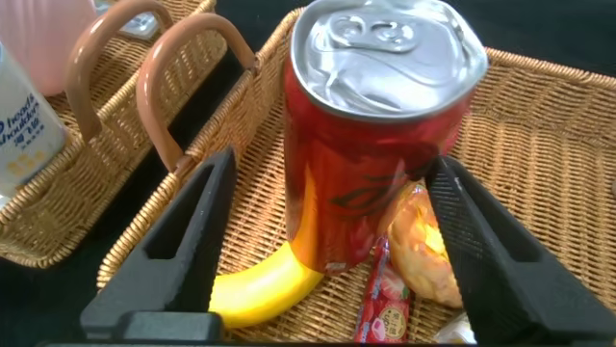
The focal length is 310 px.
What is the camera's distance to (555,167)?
28.1 cm

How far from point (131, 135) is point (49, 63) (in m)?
0.104

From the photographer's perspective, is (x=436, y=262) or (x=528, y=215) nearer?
(x=436, y=262)

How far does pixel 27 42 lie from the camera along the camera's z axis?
264 mm

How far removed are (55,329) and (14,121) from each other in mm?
146

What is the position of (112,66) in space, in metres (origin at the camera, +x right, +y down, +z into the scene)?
(-0.222, -0.125, 0.355)

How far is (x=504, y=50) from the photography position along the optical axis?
0.362 m

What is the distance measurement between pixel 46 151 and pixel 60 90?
14.6cm

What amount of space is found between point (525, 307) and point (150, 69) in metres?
0.203

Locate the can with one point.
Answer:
[375, 173]

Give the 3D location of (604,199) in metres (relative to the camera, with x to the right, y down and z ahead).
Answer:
(0.256, 0.019, 0.265)

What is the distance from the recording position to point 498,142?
0.295 m

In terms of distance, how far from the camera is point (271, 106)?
31.4 centimetres

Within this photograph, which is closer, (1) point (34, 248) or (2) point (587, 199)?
(1) point (34, 248)

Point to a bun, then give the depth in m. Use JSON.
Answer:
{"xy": [428, 251], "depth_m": 0.190}

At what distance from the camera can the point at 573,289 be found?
7.1cm

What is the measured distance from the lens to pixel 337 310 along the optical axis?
0.221 metres

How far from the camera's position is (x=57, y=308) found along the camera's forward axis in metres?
0.226

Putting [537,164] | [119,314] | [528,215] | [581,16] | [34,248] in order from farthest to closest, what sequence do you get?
[581,16]
[537,164]
[528,215]
[34,248]
[119,314]
